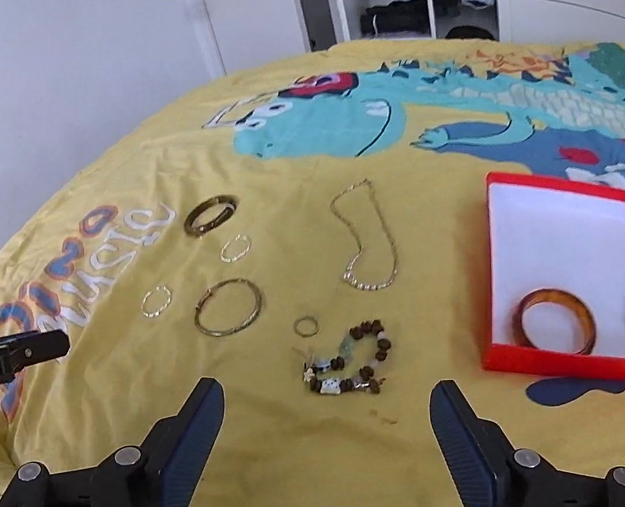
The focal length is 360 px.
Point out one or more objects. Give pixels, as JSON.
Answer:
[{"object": "amber bangle", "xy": [556, 328]}, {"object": "beaded bracelet", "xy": [349, 356]}, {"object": "small ring", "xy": [306, 326]}]

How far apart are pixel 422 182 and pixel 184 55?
2.296m

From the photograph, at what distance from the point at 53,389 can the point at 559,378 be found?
0.466 m

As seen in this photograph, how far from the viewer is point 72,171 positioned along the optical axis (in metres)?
1.497

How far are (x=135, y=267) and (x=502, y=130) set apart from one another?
1.826 ft

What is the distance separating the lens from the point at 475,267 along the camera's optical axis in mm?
305

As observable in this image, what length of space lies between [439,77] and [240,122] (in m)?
0.453

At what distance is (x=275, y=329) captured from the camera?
12.19 inches

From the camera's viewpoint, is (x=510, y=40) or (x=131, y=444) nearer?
(x=131, y=444)

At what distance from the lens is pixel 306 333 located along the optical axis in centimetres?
29.9

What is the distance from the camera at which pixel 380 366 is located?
258 millimetres

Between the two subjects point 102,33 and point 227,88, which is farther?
point 102,33

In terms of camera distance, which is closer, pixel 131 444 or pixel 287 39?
pixel 131 444

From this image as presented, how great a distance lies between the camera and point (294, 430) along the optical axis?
233 millimetres

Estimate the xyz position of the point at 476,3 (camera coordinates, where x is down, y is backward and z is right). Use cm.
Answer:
(-107.0, -113.9, 66.0)

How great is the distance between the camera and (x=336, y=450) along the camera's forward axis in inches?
8.49

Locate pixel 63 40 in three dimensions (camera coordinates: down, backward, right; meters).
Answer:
(-1.112, -1.274, -1.250)

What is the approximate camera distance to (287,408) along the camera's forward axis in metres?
0.248
